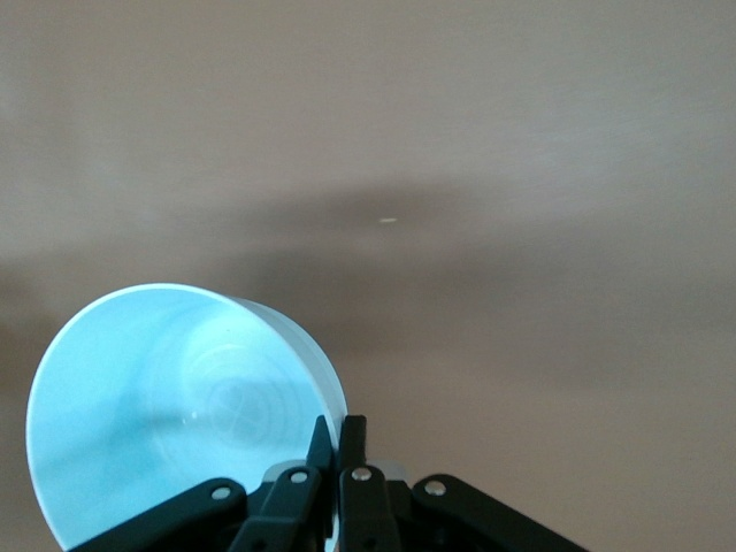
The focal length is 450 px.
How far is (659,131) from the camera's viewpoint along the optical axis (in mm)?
281

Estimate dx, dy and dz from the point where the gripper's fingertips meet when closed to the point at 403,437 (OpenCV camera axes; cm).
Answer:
(3.7, 7.2, 20.4)

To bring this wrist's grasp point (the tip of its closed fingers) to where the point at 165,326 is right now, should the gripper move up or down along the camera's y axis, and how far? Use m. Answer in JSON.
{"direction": "up", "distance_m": 0.040}

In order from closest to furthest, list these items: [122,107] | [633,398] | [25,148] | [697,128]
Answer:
[697,128]
[633,398]
[122,107]
[25,148]

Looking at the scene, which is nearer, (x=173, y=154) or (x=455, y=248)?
(x=455, y=248)

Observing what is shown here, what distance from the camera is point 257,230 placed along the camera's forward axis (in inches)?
13.91

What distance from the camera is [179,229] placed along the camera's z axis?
0.367m

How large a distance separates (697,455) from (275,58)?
0.422 m

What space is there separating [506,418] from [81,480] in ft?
0.932

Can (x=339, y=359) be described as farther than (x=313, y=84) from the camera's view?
Yes

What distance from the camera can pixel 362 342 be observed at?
1.169ft

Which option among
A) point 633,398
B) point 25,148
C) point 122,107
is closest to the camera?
point 633,398

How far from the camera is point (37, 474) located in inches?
5.76

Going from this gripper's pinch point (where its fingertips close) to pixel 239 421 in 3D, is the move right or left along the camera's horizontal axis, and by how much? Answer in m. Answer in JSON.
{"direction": "left", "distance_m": 0.046}

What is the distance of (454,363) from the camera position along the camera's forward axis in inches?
13.56

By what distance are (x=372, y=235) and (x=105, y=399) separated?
210 mm

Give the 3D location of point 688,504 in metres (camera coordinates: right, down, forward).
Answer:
(0.238, 0.170, 0.331)

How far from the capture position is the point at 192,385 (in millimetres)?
190

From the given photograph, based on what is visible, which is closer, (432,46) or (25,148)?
(432,46)

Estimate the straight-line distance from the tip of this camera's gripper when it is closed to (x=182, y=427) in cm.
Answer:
7.5

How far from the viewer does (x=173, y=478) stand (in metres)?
0.183

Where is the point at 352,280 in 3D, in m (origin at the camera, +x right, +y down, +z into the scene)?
(-0.014, 0.002, 0.346)

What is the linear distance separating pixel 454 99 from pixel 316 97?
98 millimetres

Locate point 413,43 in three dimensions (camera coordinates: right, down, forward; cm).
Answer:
(2.9, -15.9, 30.0)

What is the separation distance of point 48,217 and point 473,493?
1.420 ft

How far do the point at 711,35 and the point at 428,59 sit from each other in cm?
16.9

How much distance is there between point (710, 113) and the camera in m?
0.274
